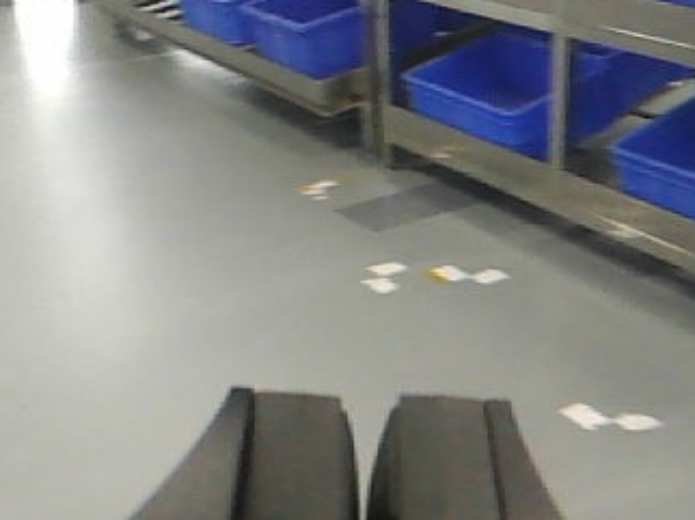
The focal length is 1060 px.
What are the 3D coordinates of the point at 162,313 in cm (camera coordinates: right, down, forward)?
(-35.8, 10.4, 206.8)

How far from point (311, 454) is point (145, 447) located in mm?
1639

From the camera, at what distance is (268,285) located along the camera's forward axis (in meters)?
2.165

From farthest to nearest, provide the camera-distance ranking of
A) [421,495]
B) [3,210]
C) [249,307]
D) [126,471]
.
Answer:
1. [3,210]
2. [249,307]
3. [126,471]
4. [421,495]

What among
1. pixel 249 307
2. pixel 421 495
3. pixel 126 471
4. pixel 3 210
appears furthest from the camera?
pixel 3 210

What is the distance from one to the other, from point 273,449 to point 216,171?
2.632 meters

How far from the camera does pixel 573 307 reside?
2059mm

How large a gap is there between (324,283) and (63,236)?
2.076ft

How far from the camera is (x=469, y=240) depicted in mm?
2334

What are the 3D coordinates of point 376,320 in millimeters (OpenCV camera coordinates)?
(56, 115, 2035)

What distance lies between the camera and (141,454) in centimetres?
167.5

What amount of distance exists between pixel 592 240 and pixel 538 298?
0.964 feet

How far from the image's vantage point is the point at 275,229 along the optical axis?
2394mm

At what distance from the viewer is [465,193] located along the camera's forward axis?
2.555 m

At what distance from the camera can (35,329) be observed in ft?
6.639

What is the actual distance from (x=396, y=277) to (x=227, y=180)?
26.33 inches

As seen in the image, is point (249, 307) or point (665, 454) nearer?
point (665, 454)

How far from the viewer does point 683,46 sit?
6.023 feet

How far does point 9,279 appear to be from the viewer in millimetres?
2199

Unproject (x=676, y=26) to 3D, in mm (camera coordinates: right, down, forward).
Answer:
(565, -402, 1834)

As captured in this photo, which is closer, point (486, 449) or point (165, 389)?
point (486, 449)

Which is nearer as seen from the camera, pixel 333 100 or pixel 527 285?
pixel 527 285

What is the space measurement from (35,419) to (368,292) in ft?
2.279
